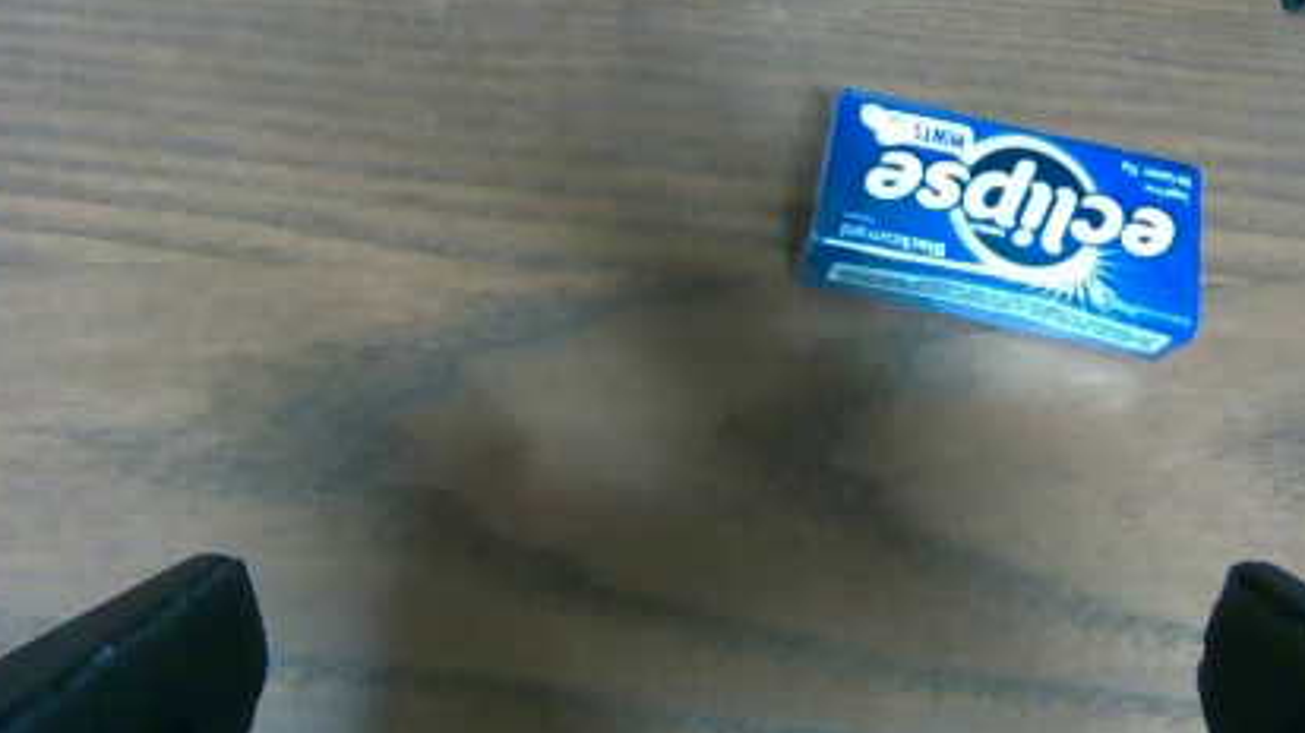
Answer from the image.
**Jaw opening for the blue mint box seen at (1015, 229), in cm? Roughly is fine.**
A grasp on the blue mint box seen at (1015, 229) requires a jaw opening of about 4 centimetres.

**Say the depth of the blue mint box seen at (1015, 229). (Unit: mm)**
Looking through the camera, the blue mint box seen at (1015, 229) is about 198 millimetres away.

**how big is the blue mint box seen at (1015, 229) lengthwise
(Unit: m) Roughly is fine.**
From one end to the other, the blue mint box seen at (1015, 229) is roughly 0.07 metres.

